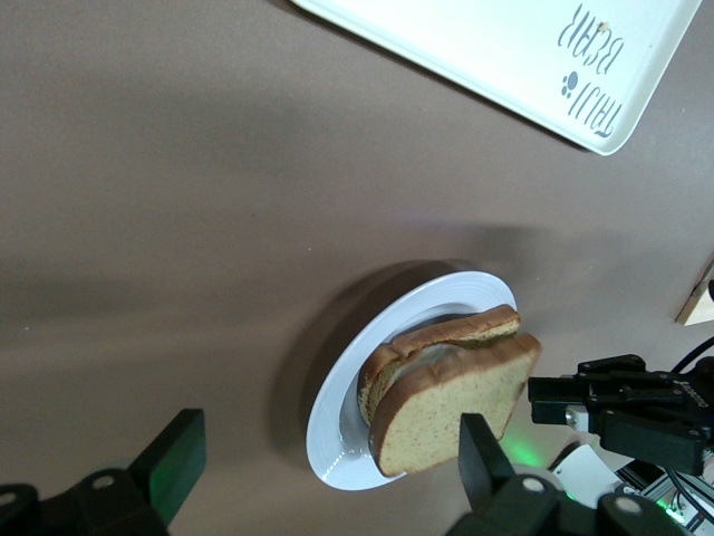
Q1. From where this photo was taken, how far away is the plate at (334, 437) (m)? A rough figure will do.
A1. 0.33 meters

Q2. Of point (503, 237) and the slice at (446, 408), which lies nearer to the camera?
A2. The slice at (446, 408)

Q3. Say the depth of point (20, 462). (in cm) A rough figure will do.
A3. 23 centimeters

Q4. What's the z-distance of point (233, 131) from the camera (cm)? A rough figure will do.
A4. 22 centimeters

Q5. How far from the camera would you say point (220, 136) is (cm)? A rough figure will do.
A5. 21 centimeters

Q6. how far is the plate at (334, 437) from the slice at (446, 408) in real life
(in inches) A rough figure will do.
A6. 4 inches

